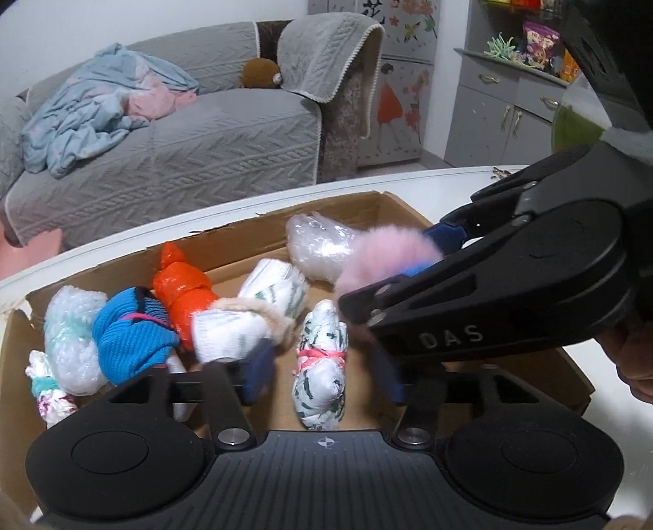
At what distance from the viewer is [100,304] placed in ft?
0.538

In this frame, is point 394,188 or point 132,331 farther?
point 394,188

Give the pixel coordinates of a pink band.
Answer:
(322,354)

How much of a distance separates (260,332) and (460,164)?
1.470 meters

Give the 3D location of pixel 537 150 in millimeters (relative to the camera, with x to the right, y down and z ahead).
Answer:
(833, -498, 919)

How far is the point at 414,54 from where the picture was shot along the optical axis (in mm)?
1099

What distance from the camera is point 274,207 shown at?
31.2cm

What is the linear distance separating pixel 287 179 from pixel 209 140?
317 mm

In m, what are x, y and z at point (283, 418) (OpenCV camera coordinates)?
(-0.023, 0.078, 0.155)

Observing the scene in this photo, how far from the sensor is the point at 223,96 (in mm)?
1025

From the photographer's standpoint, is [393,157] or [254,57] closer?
[254,57]

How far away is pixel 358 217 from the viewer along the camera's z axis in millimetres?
259

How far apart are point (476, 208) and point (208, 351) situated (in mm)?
155

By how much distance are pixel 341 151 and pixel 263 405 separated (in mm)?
1093

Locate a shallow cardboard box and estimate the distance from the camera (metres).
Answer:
(392,206), 0.239 metres

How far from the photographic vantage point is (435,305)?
0.276ft

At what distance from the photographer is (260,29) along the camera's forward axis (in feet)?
3.438

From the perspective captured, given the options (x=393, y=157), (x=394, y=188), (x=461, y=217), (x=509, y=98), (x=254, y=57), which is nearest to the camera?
(x=461, y=217)

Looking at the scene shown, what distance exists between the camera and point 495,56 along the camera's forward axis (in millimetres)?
864
